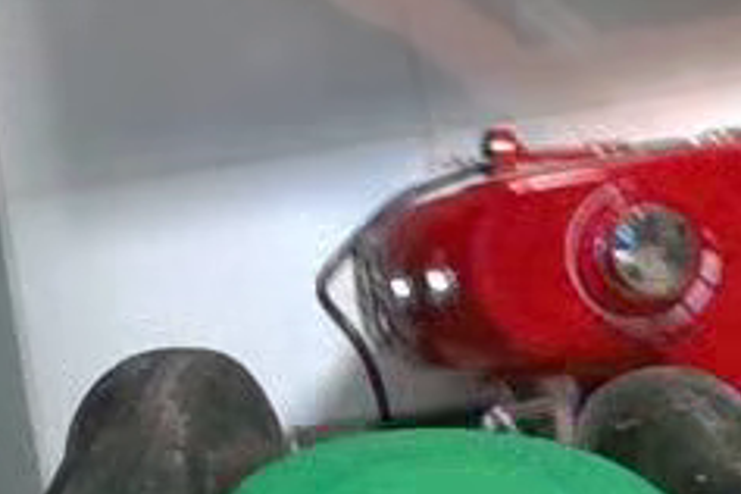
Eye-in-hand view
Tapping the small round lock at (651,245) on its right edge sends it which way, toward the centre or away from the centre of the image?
toward the centre
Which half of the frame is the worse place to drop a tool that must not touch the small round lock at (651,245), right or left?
right
